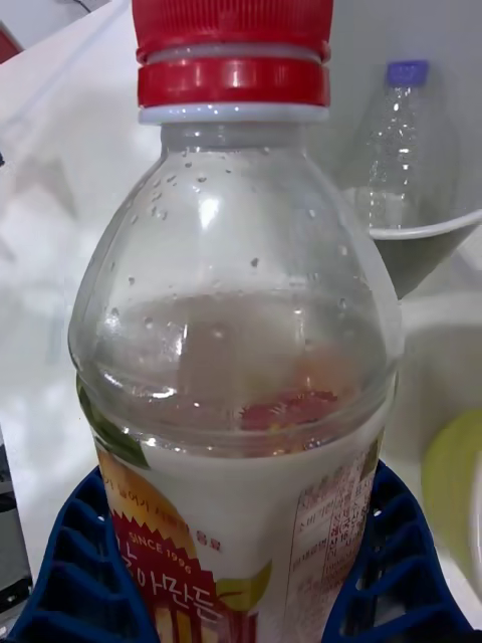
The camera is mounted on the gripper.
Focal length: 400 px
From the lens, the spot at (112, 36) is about 0.64 m away.
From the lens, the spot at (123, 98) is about 0.60 m away.
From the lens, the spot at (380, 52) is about 0.32 m away.
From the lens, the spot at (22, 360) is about 0.52 m away.
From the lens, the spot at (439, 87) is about 0.32 m away.
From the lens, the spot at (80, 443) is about 0.47 m away.
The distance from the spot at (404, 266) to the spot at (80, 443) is 0.40 m.
